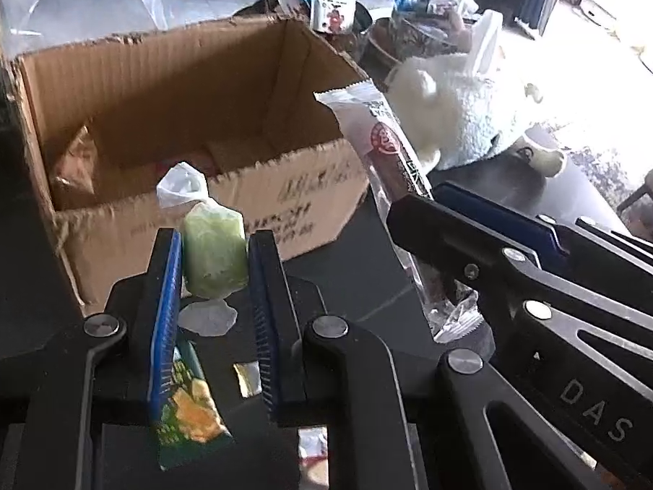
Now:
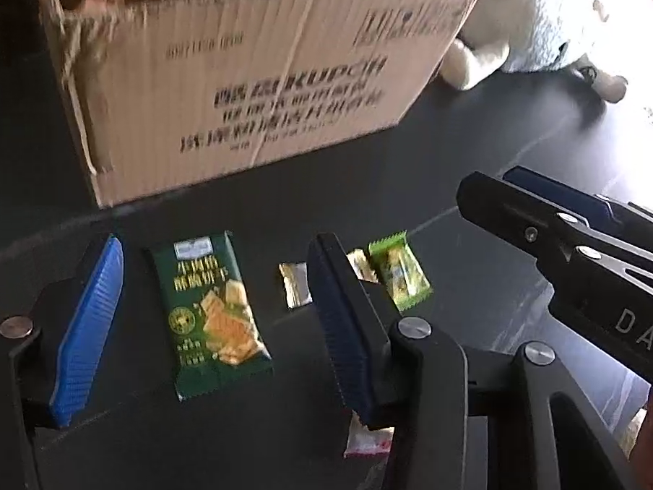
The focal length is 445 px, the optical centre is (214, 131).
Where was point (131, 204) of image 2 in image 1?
hidden
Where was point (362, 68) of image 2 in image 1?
[290, 213]
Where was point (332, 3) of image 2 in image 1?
[254, 182]
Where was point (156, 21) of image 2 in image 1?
[120, 214]
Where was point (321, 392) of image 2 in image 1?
[274, 460]
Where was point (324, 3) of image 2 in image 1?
[247, 184]
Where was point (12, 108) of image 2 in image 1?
[9, 241]
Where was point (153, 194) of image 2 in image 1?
hidden
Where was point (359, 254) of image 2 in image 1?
hidden
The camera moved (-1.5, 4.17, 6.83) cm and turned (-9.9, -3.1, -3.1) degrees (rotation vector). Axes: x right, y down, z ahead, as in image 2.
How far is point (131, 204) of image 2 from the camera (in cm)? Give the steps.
In image 1: hidden, so can't triangulate
Depth ≈ 27.0 cm
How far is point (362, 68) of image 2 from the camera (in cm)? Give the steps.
In image 1: (290, 213)
Lens distortion: too large to triangulate
Depth ≈ 23.4 cm
